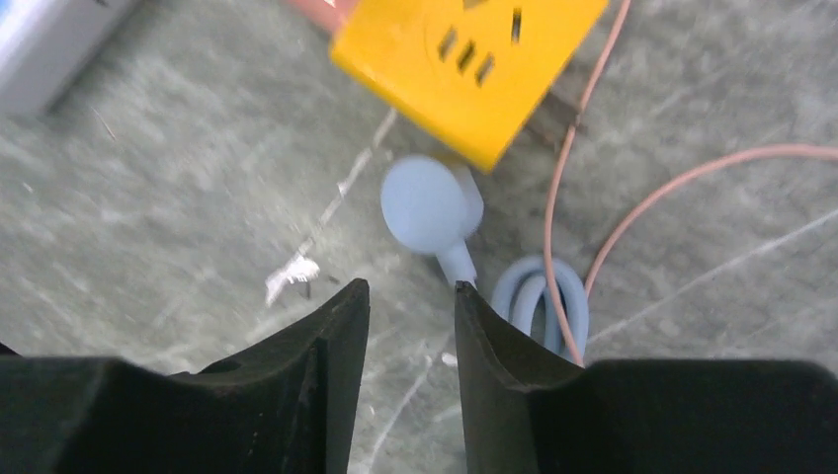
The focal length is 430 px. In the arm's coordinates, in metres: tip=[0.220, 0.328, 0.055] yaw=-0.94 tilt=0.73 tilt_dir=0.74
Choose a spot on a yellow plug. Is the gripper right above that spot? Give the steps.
Yellow plug: pixel (460, 59)
Spot straight below the gripper: (424, 262)
Offset right in the image ≈ 0.017 m
Offset up in the image ≈ 0.071 m
Image right, in the arm's axes = (cos(yaw), sin(yaw)) = (cos(-0.94), sin(-0.94)) = (0.590, -0.808)
Image up, in the arm's axes = (-sin(yaw), cos(yaw)) = (0.808, 0.590)
Move = offset right * image right + offset up * image up = 0.017 * (0.590, -0.808) + 0.071 * (0.808, 0.590) = (0.067, 0.028) m
Target = tip + move = (0.220, 0.328) + (0.067, 0.028) = (0.287, 0.356) m
Distance to move = sqrt(0.067^2 + 0.028^2) = 0.073 m
Lined up (within 0.02 m)? 0.073 >= 0.02, so no
